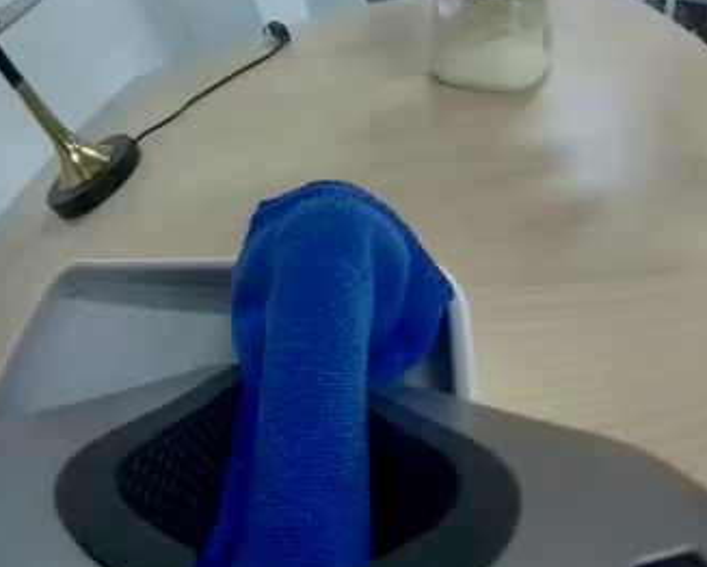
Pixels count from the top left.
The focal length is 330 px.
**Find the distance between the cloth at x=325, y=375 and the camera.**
8.1 cm

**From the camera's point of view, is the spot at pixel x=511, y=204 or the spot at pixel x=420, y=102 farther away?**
the spot at pixel x=420, y=102

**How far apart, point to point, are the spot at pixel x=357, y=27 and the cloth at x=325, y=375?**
49.2 cm

